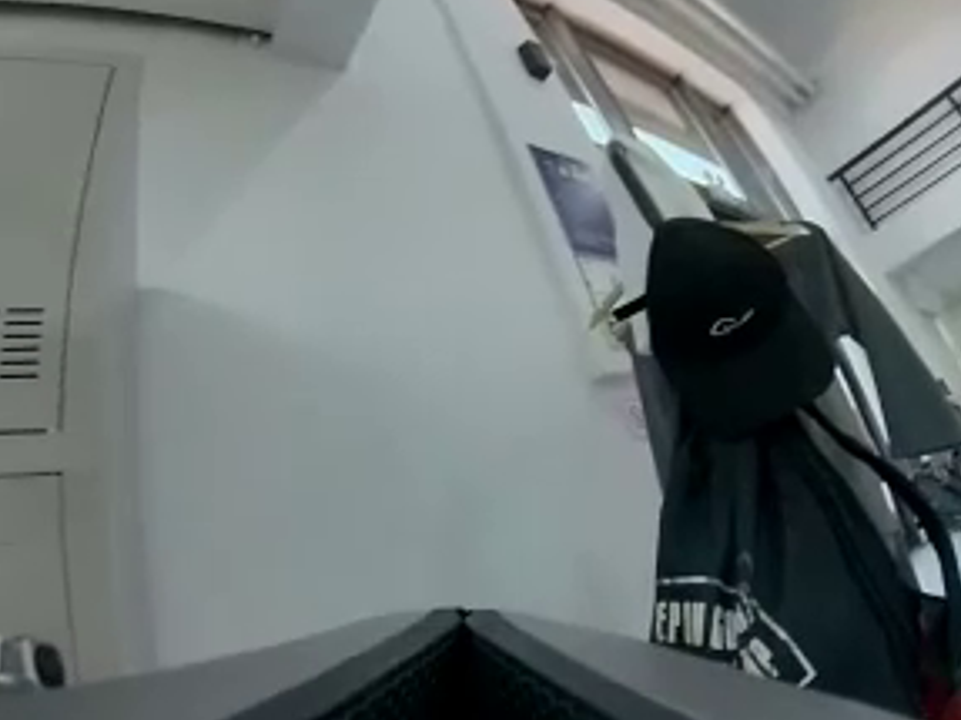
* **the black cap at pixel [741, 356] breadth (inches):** 6.4
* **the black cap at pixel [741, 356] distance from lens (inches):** 19.3
